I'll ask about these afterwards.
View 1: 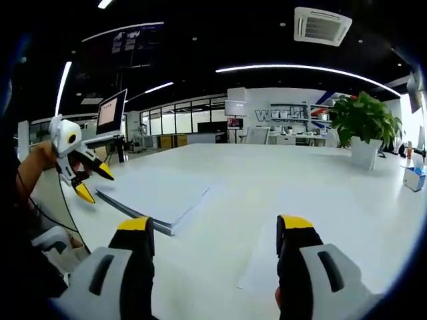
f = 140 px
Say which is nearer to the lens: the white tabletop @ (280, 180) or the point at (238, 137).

the white tabletop @ (280, 180)

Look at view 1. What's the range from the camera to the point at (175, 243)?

0.15m

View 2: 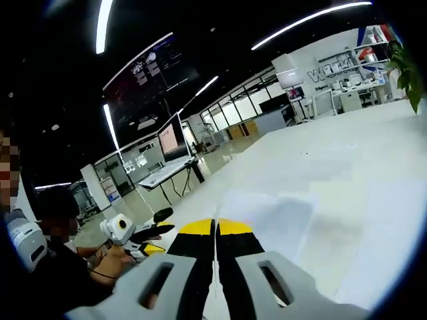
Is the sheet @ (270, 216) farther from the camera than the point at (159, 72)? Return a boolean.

false

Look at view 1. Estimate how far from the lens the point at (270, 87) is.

4.56m

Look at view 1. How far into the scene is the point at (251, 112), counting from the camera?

5.12m

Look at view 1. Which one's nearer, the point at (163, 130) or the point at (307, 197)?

the point at (307, 197)

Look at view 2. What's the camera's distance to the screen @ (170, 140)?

0.79m

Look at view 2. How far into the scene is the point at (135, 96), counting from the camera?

0.66m

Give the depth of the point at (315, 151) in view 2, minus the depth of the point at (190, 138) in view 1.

-4.83m

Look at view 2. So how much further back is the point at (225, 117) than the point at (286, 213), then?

5.72m

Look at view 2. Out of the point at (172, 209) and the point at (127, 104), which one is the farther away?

the point at (127, 104)

